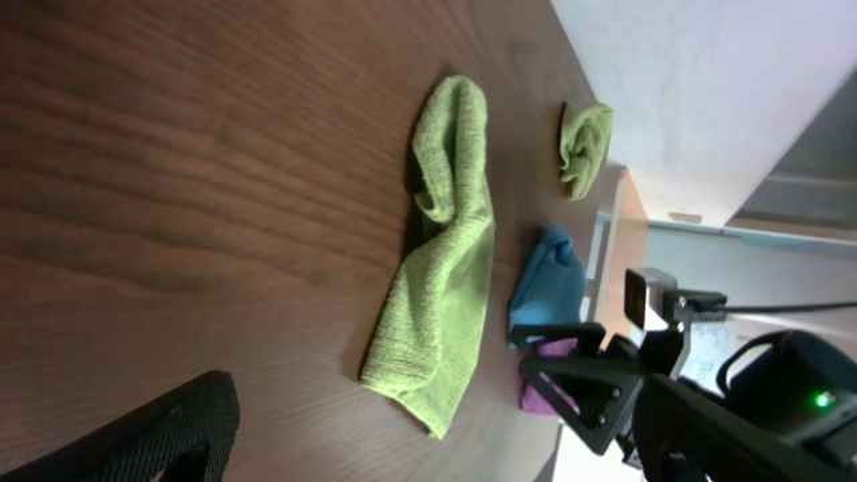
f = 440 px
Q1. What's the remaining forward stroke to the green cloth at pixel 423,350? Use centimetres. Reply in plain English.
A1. Close to 20.0 cm.

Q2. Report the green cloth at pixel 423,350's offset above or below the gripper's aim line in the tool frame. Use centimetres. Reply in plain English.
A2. Go 15.6 cm down.

